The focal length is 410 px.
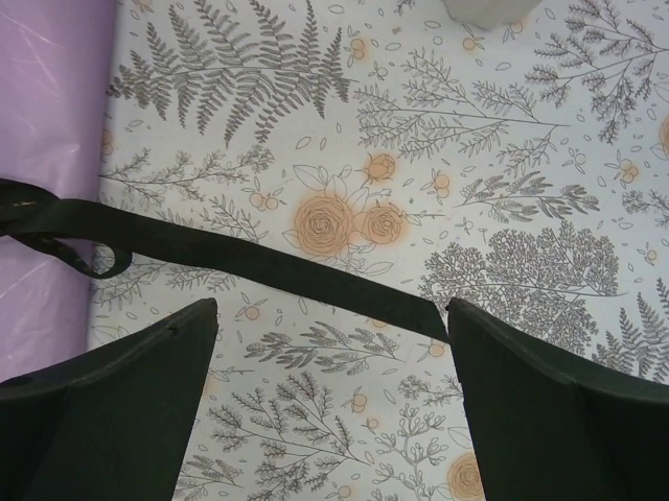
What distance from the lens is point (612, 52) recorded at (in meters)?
0.294

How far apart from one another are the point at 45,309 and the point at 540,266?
0.325m

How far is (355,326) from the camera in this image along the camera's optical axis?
0.289m

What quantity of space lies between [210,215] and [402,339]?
15.9cm

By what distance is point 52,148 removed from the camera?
0.225m

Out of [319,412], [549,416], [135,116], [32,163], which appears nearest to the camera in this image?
[549,416]

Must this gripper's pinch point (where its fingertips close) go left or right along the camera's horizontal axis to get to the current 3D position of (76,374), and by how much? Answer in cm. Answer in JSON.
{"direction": "left", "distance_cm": 4.9}

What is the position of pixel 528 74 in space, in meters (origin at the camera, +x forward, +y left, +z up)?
(0.289, -0.138, 0.129)

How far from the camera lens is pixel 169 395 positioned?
107 millimetres

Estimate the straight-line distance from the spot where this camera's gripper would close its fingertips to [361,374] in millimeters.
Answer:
158

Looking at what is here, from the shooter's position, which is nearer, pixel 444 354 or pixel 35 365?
pixel 35 365

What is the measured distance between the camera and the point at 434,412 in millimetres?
299

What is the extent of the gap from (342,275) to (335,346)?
0.050 metres

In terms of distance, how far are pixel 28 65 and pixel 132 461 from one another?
0.755ft

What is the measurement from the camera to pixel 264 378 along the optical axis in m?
0.285

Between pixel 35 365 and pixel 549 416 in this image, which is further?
pixel 35 365

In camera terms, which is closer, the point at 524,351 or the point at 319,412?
the point at 524,351

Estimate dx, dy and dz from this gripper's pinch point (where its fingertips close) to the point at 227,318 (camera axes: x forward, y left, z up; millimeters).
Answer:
(130, 72, -24)

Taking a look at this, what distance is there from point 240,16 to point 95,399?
0.874 feet

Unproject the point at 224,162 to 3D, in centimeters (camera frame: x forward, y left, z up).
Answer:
(27.2, 7.3, 6.2)

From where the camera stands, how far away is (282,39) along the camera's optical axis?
270 millimetres

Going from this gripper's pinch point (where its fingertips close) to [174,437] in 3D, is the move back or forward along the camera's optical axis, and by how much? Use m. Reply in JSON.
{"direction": "back", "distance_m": 0.039}

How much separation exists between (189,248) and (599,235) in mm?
295

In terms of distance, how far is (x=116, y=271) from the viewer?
259 millimetres

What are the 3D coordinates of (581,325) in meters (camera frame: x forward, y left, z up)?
(0.307, -0.186, -0.053)

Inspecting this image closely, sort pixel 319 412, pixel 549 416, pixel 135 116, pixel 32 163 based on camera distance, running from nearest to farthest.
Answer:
pixel 549 416
pixel 32 163
pixel 135 116
pixel 319 412

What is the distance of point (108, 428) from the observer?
0.259 ft
